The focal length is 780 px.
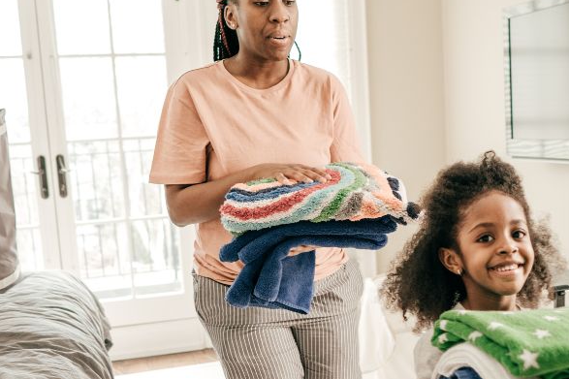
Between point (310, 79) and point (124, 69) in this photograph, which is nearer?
point (310, 79)

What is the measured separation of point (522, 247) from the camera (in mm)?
1153

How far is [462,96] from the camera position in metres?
4.20

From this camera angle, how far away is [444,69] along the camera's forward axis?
4400mm

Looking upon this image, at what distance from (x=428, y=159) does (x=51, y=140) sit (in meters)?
1.99

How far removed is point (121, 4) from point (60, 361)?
109 inches

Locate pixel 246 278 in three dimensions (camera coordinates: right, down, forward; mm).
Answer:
(-65, 157, 1367)

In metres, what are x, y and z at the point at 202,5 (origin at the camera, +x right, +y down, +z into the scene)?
(-0.40, -0.92, 4.06)

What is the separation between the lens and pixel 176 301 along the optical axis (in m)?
4.14

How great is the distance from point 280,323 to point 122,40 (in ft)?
8.91

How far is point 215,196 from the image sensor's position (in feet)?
5.14

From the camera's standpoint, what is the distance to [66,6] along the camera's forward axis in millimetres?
3972

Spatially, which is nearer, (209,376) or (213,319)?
(213,319)

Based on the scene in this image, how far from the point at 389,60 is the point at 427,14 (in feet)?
1.17

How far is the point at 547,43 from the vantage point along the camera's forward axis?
10.3 feet

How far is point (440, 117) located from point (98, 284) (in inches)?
81.6

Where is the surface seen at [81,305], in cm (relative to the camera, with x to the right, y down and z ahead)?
(-52, 30, 207)

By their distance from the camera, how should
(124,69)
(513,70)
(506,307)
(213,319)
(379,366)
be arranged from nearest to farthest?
(506,307)
(213,319)
(379,366)
(513,70)
(124,69)

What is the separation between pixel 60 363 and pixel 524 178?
257cm

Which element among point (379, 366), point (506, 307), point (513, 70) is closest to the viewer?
point (506, 307)

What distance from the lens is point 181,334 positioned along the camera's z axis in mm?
4152

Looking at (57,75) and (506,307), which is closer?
(506,307)

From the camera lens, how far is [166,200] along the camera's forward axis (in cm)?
166
